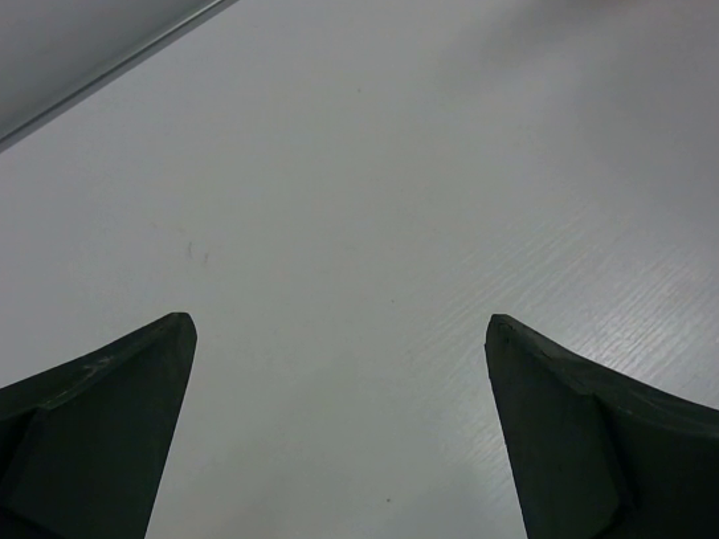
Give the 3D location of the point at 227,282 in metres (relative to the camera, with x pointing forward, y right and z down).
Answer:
(0.350, -0.090, 0.009)

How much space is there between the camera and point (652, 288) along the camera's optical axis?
11.68 inches

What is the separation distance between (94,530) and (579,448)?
3.50 inches

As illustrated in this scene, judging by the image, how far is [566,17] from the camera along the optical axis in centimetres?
40.4

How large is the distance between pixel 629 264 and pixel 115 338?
0.331 meters

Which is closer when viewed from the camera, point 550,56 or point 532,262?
point 532,262

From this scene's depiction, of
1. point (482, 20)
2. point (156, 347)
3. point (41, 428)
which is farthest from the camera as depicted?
point (482, 20)

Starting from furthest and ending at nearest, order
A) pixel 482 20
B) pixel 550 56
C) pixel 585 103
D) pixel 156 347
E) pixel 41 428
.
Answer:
pixel 482 20 → pixel 550 56 → pixel 585 103 → pixel 156 347 → pixel 41 428

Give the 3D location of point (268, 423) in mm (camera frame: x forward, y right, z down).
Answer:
(302, -53, 90)

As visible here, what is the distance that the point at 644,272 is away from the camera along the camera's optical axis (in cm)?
30.2

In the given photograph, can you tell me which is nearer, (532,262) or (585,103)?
(532,262)

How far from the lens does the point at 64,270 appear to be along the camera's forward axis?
0.380 m

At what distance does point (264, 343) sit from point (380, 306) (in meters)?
0.077

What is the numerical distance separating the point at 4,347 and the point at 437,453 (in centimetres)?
30.6

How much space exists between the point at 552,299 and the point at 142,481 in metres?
0.251

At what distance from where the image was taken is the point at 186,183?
1.302ft

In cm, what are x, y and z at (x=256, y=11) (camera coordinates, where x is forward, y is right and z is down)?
(47.7, -9.6, -24.0)

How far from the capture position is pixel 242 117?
0.418m

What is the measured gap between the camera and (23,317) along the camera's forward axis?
368 millimetres

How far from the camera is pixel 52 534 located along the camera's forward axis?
0.082 m

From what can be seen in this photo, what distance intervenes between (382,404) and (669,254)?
19.1 cm

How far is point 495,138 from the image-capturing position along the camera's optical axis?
0.364m

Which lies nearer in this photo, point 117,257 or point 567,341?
point 567,341
